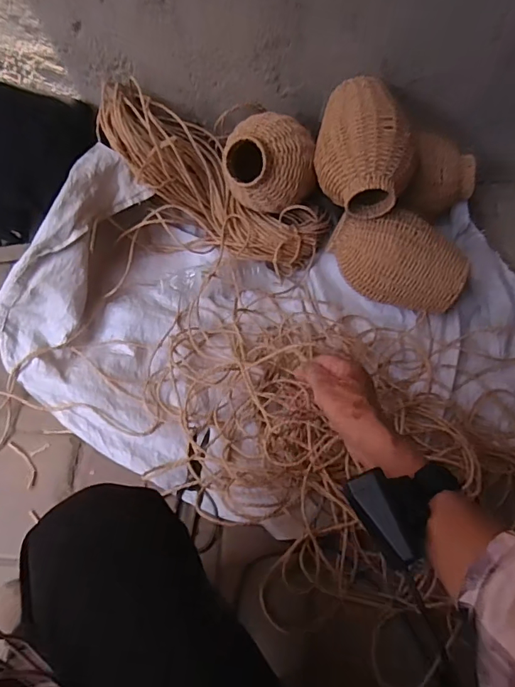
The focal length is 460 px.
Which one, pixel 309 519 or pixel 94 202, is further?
pixel 94 202

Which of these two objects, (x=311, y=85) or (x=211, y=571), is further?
(x=311, y=85)

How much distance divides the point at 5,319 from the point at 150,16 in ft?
1.95

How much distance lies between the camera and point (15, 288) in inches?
32.74

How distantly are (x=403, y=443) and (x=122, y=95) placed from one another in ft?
2.64

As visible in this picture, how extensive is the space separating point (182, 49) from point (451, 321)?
2.429ft

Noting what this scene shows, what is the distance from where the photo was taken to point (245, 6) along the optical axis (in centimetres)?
78.3

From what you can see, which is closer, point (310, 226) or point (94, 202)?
point (94, 202)

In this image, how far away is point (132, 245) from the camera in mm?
941

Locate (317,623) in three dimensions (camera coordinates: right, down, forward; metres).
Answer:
(0.096, 0.448, 0.739)

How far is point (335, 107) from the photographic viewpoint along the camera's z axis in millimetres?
842

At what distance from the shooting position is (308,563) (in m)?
0.74

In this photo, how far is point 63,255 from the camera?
839 mm

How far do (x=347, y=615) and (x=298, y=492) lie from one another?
0.20 meters

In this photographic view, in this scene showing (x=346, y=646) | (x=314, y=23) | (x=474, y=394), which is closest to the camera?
(x=346, y=646)

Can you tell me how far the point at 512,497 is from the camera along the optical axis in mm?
804

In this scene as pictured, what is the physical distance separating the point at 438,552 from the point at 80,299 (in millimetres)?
742

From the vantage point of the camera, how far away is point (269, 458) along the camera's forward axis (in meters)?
0.74

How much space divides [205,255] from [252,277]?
0.12 metres

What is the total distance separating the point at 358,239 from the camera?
0.86 metres

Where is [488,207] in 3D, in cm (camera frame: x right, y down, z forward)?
(57.7, -34.0, 115.6)

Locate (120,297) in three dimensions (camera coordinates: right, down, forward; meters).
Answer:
(-0.279, -0.093, 0.945)

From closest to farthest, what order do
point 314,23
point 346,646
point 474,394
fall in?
point 346,646, point 314,23, point 474,394
